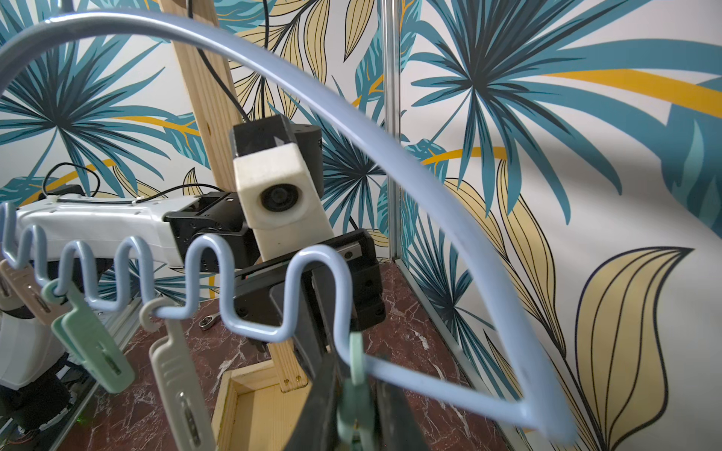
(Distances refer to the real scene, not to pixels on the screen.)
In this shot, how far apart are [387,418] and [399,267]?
2.456ft

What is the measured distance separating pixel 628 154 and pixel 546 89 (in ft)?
0.35

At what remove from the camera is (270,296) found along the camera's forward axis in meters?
0.15

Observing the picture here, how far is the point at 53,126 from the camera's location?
55.5 cm

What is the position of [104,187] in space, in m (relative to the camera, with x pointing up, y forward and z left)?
(0.079, 0.622, 0.615)

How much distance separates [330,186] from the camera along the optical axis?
73.9 centimetres

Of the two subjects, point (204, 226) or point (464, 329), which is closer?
point (204, 226)

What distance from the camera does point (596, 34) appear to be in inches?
9.30

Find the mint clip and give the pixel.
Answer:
(355, 394)

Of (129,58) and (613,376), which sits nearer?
(613,376)

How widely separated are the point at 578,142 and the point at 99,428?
81.8cm

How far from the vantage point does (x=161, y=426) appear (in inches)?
17.33

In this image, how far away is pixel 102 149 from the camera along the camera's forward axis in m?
0.59

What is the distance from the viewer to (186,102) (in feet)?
1.93

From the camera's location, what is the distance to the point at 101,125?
22.50 inches

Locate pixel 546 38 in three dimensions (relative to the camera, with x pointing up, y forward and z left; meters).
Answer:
(0.189, 0.280, -0.212)

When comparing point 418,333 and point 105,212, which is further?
point 418,333

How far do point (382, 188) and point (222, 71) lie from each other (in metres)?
0.56
